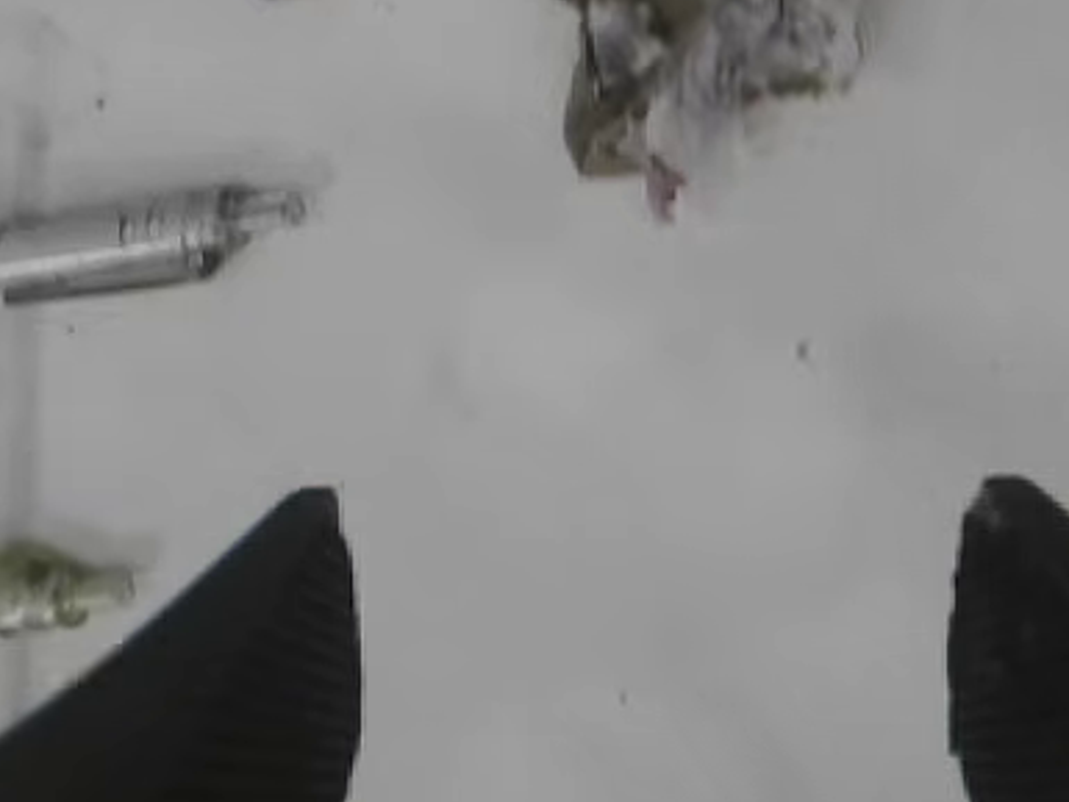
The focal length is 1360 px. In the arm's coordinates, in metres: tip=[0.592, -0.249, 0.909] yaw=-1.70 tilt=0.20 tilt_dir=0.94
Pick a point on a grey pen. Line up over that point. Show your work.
Grey pen: pixel (165, 240)
Where the gripper would land: (754, 167)
Offset right in the picture ≈ -0.102 m
Offset up in the picture ≈ -0.015 m
Picture right, in the arm's axes = (cos(yaw), sin(yaw)) = (cos(-1.70), sin(-1.70)) = (-0.129, -0.992)
Picture up, in the arm's axes = (-sin(yaw), cos(yaw)) = (0.992, -0.129)
Move = offset right × picture right + offset up × picture up = -0.102 × (-0.129, -0.992) + (-0.015) × (0.992, -0.129) = (-0.002, 0.103) m
Goal = tip + move = (0.592, -0.249) + (-0.002, 0.103) = (0.590, -0.146) m
Length of the move = √((-0.002)² + 0.103²) = 0.103 m
Lined up before the move (within 0.02 m)? 0.103 ≥ 0.02, so no
